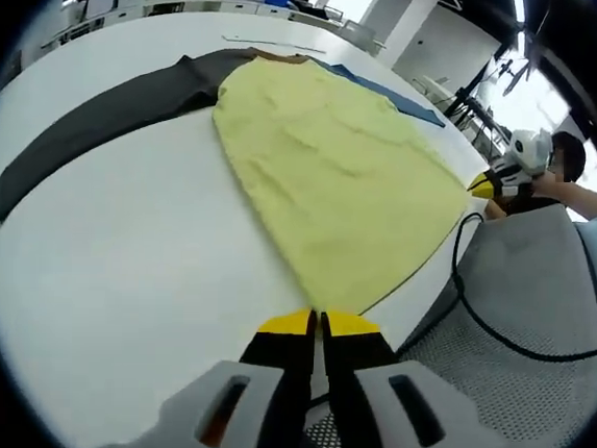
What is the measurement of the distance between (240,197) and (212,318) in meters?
0.083

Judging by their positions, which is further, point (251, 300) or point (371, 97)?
point (371, 97)

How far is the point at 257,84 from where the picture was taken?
0.769ft

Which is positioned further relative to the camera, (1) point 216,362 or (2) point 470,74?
(2) point 470,74

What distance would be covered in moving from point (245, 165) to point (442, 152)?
0.391m

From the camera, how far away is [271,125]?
0.197 metres

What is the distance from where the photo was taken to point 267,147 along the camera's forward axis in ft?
0.594

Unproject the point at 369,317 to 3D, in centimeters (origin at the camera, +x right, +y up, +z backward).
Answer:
(4.6, -6.3, -13.3)

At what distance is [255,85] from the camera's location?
9.10 inches

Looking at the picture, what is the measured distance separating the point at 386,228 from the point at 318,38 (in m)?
0.827

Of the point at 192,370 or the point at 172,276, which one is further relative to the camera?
the point at 172,276

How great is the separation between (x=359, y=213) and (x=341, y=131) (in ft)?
0.374

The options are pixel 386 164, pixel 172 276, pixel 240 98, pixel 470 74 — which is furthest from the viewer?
pixel 470 74

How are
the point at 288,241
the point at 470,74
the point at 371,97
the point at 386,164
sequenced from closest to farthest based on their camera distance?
the point at 288,241, the point at 386,164, the point at 371,97, the point at 470,74

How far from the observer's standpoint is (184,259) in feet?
0.379

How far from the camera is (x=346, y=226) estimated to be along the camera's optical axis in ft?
0.545

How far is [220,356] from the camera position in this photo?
0.095 meters

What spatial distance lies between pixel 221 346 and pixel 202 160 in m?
0.130

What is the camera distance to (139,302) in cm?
9.3

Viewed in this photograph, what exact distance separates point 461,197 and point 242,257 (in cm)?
33.4

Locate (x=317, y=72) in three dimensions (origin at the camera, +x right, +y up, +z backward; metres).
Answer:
(0.029, 0.271, -0.326)

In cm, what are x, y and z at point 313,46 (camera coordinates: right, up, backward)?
(3.0, 50.6, -47.7)

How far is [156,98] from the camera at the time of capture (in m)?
0.172
